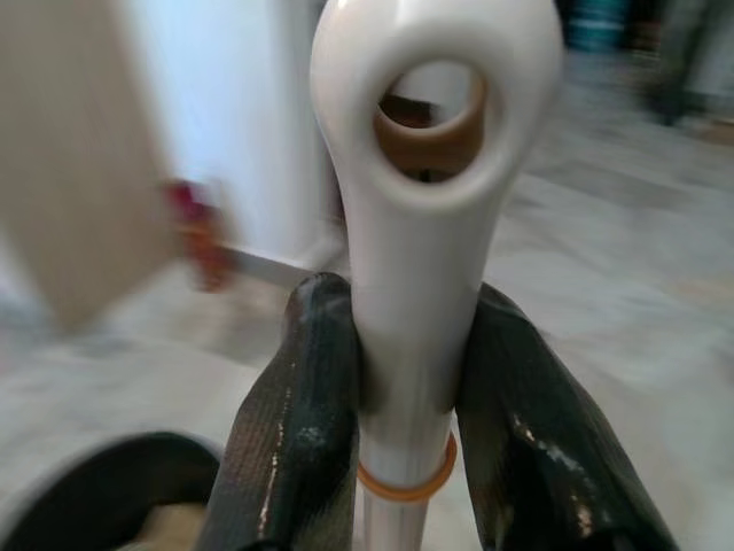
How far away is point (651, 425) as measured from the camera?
36.39 inches

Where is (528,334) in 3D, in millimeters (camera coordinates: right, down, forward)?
(25, 10, 76)

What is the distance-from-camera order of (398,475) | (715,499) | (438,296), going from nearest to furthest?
1. (438,296)
2. (398,475)
3. (715,499)

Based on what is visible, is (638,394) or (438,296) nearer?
(438,296)

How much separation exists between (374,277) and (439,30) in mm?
37

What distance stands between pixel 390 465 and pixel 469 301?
4.6 cm

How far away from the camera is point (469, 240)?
0.07 metres

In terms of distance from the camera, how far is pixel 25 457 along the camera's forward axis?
880mm

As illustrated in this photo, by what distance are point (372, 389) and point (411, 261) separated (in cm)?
2.9

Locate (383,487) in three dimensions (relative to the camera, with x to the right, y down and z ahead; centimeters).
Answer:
(0.2, 4.8, 10.5)

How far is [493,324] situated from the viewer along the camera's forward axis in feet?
0.26

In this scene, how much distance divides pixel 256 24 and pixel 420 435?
3.529ft

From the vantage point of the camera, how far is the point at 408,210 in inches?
2.39

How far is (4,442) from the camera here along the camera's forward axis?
35.62 inches

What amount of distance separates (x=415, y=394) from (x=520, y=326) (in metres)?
0.02

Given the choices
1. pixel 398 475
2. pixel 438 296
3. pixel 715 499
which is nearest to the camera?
pixel 438 296

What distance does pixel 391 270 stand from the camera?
6.7 cm

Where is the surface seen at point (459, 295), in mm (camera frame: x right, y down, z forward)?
(13, 3, 71)

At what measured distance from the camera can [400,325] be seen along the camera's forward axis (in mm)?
72

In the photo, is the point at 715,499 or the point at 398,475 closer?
the point at 398,475

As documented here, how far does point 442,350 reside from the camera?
3.05 inches

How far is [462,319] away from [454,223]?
0.065ft
